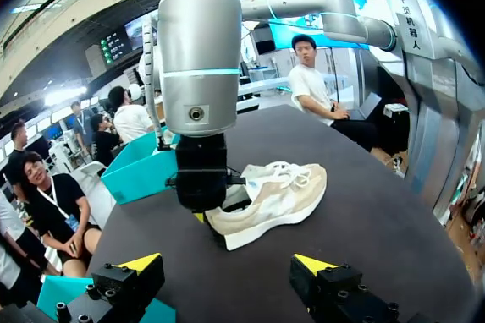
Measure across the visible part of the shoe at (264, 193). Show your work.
True size ~ 13.0 cm
Edge pixels: (253, 165), (278, 225)
Apparent size = sqrt((278 - 253)**2 + (225 - 165)**2) = 65 px
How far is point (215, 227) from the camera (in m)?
0.328
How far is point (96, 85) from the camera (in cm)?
466.2
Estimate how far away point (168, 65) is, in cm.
14.4
